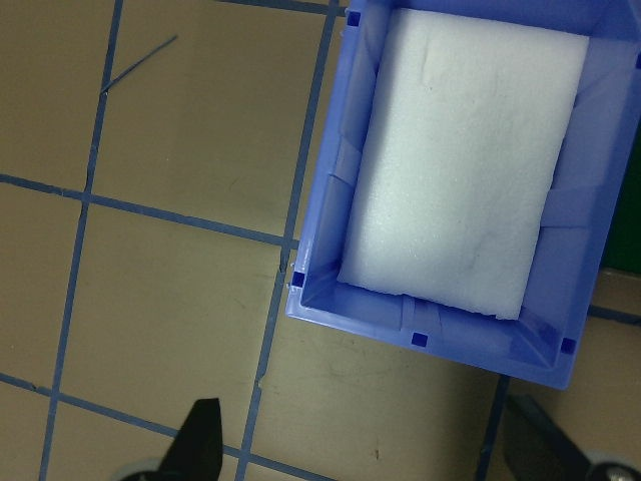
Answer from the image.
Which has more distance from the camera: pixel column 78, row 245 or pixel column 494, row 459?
Pixel column 78, row 245
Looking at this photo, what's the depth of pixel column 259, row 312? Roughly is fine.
498 mm
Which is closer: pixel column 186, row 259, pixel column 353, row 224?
Pixel column 353, row 224
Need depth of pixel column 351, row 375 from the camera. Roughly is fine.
482 mm
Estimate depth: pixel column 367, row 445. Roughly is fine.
483 mm
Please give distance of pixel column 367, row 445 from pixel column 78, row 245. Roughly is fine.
391 mm
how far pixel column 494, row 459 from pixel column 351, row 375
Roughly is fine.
162 mm
